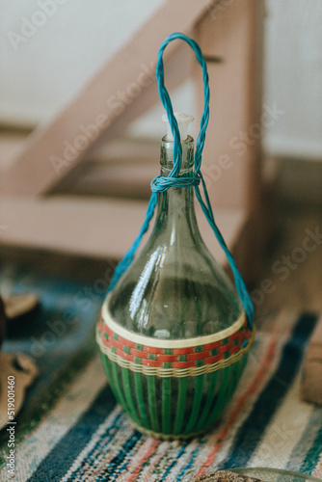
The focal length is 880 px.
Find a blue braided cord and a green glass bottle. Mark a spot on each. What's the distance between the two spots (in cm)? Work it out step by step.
Blue braided cord: at (193, 180), depth ≈ 78.0 cm
Green glass bottle: at (173, 320), depth ≈ 79.8 cm
Offset across the image ≈ 12.6 cm
Depth offset = 79.8 − 78.0 = 1.8 cm
Total distance = √(offset across the image² + depth offset²) = √(12.6² + 1.8²) = 12.7 cm
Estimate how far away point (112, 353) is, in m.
0.813
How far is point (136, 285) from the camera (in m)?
0.815
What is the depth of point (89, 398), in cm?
92.1
